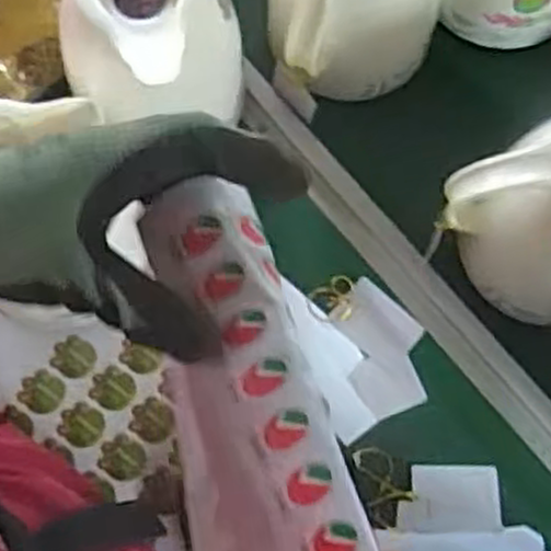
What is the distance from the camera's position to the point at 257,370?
1.087 ft

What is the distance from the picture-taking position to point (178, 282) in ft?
1.155

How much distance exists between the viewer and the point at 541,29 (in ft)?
2.471

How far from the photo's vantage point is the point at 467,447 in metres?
0.698

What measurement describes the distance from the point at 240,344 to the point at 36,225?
0.303ft

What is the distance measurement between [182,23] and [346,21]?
13.8cm

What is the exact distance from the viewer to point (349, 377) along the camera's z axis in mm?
708

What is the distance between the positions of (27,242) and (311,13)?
372 mm

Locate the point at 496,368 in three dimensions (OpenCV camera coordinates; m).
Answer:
(0.187, 0.078, 0.717)

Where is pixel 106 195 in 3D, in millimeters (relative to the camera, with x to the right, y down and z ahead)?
(-68, -32, 335)

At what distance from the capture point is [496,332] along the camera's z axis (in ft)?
2.425

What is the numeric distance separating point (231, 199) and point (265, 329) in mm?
62

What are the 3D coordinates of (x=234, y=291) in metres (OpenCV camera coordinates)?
(-0.017, 0.007, 0.345)

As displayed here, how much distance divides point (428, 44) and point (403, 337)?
0.259 m

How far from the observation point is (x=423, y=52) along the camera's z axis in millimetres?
742

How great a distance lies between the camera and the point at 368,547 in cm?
29.9

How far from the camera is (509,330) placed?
73.8cm

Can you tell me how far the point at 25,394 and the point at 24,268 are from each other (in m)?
0.392
